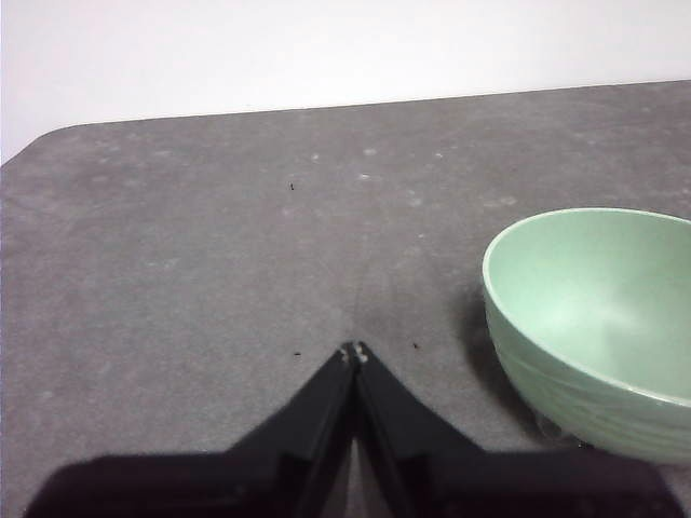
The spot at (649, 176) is 0.000 m above the tabletop.
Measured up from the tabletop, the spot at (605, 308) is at 0.021 m.
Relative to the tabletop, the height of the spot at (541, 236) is 0.067 m.
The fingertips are 0.124 m off the tabletop.
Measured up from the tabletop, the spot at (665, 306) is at 0.031 m.
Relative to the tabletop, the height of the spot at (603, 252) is 0.053 m.
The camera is 0.218 m above the tabletop.
